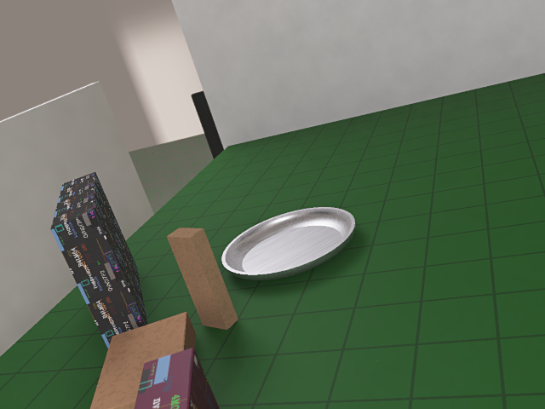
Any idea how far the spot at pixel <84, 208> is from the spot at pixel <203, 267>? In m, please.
0.130
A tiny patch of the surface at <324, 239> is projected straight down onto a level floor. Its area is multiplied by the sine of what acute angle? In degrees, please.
90
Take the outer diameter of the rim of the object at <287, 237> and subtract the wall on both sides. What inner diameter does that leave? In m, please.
0.142
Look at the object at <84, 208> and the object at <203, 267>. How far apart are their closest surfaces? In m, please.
0.057
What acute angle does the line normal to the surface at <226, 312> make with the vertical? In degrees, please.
90
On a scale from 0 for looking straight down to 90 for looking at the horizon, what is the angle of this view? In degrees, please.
71
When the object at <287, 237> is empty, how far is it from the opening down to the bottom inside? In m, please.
0.014
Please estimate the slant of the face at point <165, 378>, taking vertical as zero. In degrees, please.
90
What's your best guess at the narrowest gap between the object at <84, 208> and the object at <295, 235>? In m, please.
0.092
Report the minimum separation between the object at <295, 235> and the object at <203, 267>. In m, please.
0.048
